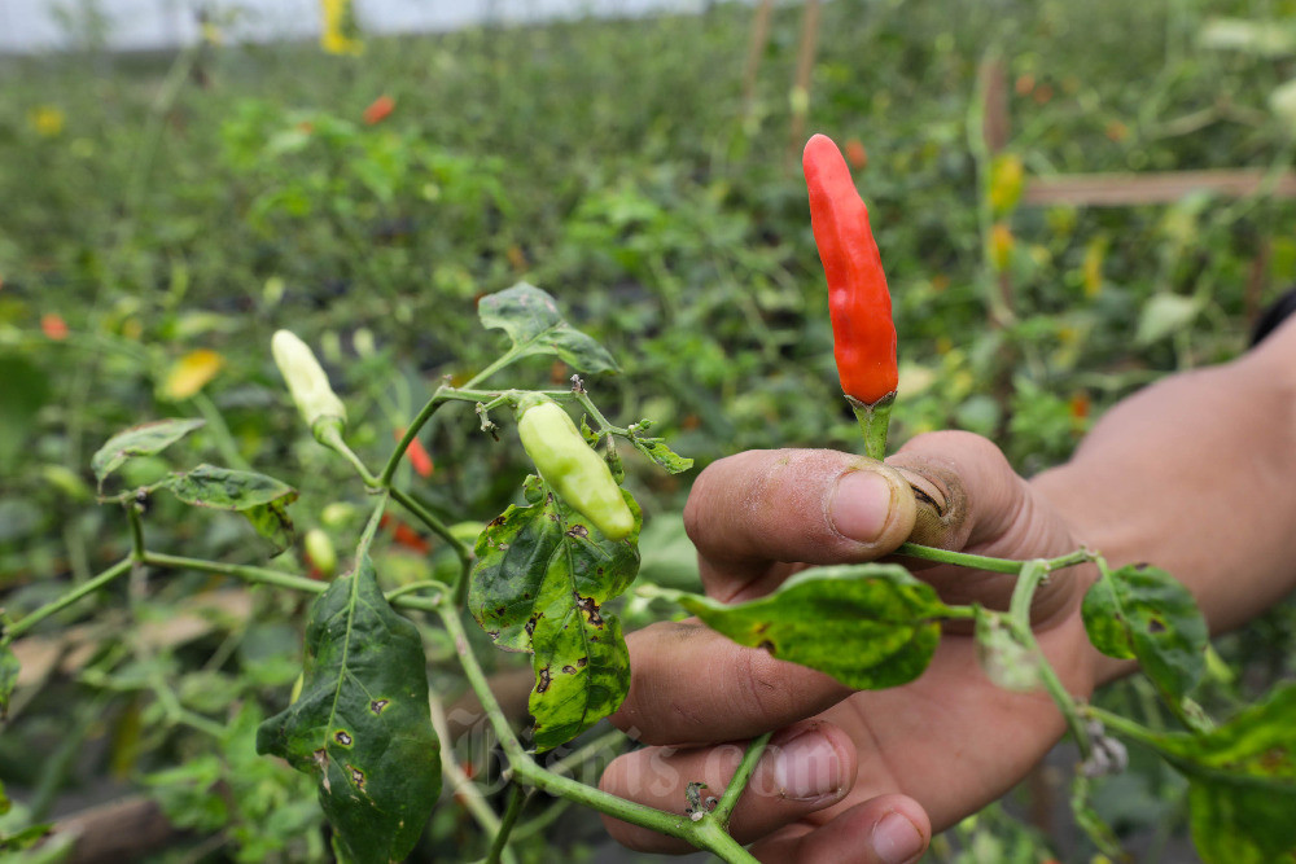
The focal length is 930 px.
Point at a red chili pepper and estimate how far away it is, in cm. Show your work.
Position in the image: (852, 290)
Opposite edges: (823, 135), (880, 456)
Span in the image = √((880 - 823)² + (456 - 135)²) = 326 px
Actual span ≈ 5.5 cm
Depth = focal length · actual span / span in the image = 930 · 5.5 / 326 = 15.7 cm
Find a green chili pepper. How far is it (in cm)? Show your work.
Position in the image: (573, 466)
Opposite edges: (522, 399), (626, 535)
Span in the image = √((626 - 522)² + (535 - 399)²) = 171 px
Actual span ≈ 2.4 cm
Depth = focal length · actual span / span in the image = 930 · 2.4 / 171 = 13.1 cm
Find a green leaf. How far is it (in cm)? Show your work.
Position in the image: (836, 623)
Opposite edges: (655, 592), (940, 631)
Span in the image = √((940 - 655)² + (631 - 592)²) = 288 px
Actual span ≈ 3.7 cm
Depth = focal length · actual span / span in the image = 930 · 3.7 / 288 = 11.9 cm
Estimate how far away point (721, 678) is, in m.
0.17
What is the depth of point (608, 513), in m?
0.13
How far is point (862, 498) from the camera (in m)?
0.15
